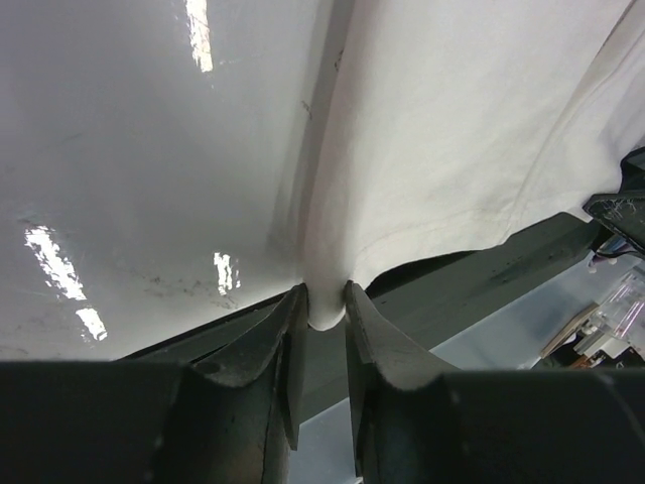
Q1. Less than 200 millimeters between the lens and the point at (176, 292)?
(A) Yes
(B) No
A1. A

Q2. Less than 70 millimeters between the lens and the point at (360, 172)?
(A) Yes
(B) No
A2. B

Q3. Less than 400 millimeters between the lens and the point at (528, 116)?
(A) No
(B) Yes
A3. B

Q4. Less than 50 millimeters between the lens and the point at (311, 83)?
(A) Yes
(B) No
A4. B

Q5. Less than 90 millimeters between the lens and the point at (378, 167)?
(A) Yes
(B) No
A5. B

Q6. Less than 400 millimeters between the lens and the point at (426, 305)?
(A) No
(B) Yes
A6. B

